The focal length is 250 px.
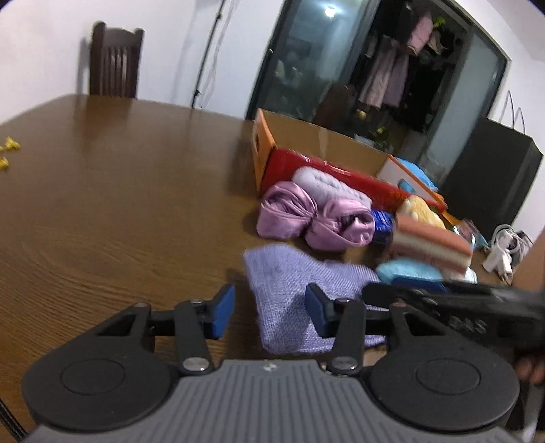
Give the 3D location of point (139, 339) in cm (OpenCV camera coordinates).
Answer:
(-4.2, 3.5, 6.6)

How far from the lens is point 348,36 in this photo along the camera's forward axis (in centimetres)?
153.9

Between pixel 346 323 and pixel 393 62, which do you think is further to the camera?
pixel 393 62

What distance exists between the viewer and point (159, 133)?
0.400m

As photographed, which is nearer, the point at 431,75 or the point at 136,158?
the point at 136,158

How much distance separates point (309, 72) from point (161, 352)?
211.7 centimetres

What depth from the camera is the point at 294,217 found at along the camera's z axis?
257mm

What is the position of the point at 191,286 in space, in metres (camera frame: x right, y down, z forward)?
(-0.062, 0.045, 0.187)

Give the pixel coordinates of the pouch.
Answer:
[300, 293]

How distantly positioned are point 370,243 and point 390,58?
3217mm

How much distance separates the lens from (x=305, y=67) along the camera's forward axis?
1.712 m

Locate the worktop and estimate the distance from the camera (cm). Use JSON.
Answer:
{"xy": [119, 204], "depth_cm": 22.9}

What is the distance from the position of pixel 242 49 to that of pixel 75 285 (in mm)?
1849

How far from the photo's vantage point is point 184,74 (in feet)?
4.998

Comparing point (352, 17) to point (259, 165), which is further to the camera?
point (352, 17)

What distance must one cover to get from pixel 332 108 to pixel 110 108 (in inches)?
55.47

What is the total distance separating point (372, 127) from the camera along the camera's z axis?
133.82 inches

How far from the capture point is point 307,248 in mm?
272

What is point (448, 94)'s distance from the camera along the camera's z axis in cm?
172.6
